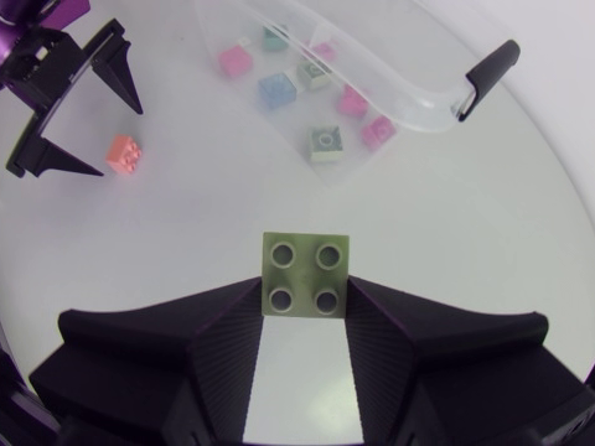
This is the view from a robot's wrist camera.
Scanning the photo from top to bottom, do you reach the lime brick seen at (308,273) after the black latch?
Yes.
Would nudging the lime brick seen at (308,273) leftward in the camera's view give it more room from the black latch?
Yes.
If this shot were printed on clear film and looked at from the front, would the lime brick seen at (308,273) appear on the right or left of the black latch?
Left.
